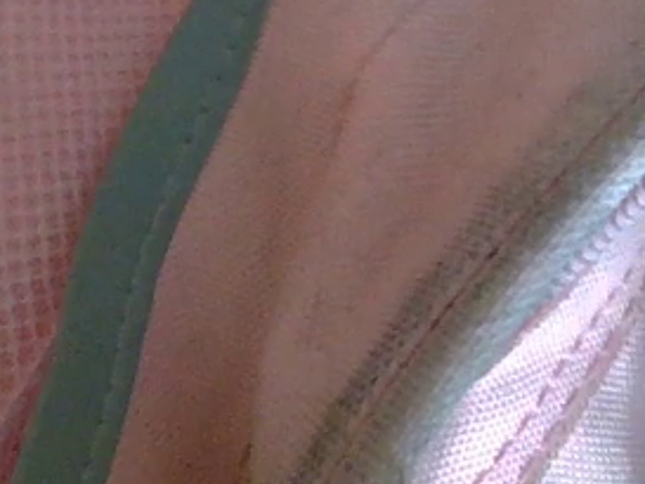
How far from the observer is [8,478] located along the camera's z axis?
105 mm

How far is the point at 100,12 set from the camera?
121 millimetres

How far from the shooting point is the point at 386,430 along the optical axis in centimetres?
7.3

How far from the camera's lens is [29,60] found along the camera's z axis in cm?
11.4

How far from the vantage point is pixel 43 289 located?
0.111 meters

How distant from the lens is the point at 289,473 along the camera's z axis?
0.077 metres

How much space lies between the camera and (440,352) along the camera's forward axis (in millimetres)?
74

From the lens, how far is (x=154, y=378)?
4.36 inches

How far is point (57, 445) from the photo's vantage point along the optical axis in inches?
4.04
